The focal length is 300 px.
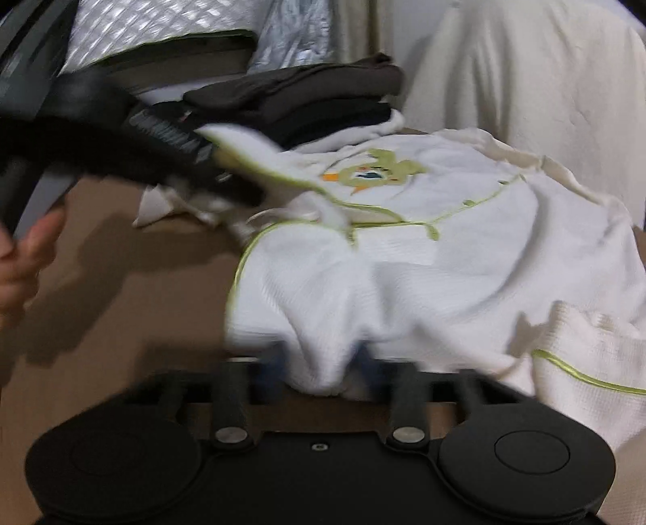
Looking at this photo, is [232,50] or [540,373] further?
[232,50]

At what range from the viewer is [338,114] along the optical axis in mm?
437

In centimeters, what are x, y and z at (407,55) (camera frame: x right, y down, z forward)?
(41.8, -97.4, 100.0)

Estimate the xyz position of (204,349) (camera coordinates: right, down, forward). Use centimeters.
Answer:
(-7.4, 5.0, 18.5)

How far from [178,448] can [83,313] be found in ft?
0.792

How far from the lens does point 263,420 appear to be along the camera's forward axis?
5.66 inches

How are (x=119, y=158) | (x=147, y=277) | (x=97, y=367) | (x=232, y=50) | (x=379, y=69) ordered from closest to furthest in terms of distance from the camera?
(x=119, y=158)
(x=97, y=367)
(x=147, y=277)
(x=379, y=69)
(x=232, y=50)

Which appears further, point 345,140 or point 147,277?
point 345,140

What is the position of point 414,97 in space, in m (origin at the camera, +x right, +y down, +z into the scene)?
(0.332, -0.590, 0.813)

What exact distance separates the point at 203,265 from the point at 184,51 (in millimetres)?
959

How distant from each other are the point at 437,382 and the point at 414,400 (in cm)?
1.4

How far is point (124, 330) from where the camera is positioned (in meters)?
0.195

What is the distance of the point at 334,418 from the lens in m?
0.146

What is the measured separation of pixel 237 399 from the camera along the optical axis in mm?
70

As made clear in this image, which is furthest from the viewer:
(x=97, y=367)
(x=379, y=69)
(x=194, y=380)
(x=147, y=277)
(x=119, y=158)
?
(x=379, y=69)

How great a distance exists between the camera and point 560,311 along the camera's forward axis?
4.68 inches

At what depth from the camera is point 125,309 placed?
21.3cm

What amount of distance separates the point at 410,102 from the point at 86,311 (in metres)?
1.016

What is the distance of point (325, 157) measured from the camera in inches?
17.01

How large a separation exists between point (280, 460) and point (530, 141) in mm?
836

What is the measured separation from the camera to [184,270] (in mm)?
250

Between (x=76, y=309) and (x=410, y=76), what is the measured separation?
1105 millimetres
